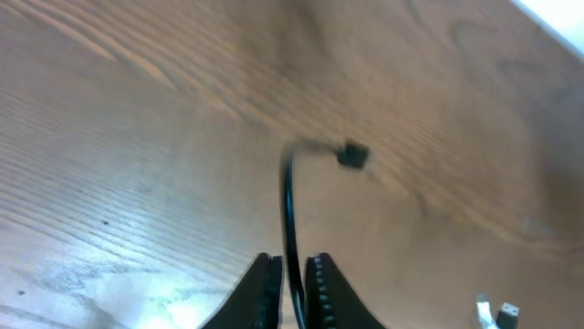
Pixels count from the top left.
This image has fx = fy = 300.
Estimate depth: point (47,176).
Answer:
Roughly 10.9 inches.
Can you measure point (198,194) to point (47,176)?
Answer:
I'd say 5.4 inches.
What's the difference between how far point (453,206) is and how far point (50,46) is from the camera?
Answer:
Close to 6.3 inches.
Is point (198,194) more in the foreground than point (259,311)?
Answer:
Nope
